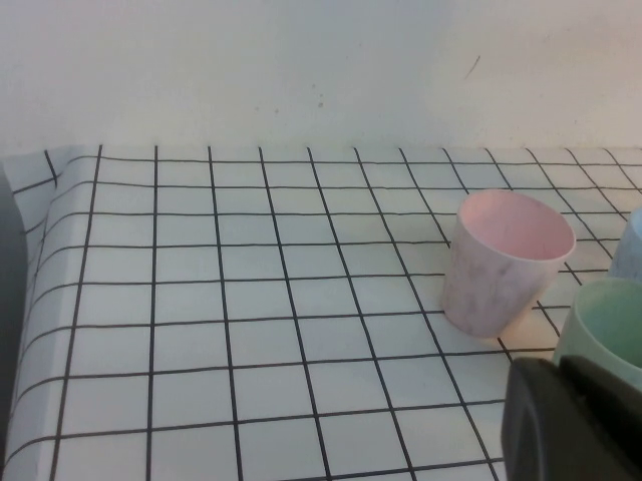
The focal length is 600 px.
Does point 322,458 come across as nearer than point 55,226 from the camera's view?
Yes

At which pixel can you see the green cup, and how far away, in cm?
(607, 321), 37.1 cm

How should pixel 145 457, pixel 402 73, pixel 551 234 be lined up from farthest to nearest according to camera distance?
pixel 402 73
pixel 551 234
pixel 145 457

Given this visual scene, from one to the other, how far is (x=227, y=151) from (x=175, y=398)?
25.8 cm

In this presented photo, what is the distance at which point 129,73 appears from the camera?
468 millimetres

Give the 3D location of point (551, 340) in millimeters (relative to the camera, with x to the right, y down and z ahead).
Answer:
(172, 68, 449)

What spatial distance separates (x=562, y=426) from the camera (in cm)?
8.4

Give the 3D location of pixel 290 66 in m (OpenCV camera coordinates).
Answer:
(-0.022, -0.151, 0.505)

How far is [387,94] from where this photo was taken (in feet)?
1.810

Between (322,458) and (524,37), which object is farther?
(524,37)

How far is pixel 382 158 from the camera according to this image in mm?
584

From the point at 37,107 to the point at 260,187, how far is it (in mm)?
181

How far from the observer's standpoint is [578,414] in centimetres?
8.8

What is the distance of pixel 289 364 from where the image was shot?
38.2 centimetres

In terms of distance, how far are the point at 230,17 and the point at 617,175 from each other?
0.446m

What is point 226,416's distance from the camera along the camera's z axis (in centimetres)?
34.6

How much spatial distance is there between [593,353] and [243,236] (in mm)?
251

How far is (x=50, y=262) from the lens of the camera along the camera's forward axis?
0.413 m
